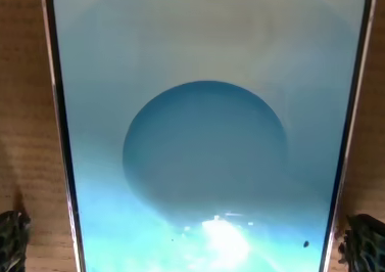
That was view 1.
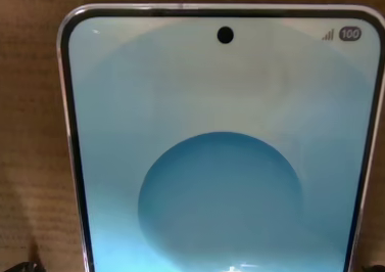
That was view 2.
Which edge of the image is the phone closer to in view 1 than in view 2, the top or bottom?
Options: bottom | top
top
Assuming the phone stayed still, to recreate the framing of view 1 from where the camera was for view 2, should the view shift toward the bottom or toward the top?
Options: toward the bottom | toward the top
toward the bottom
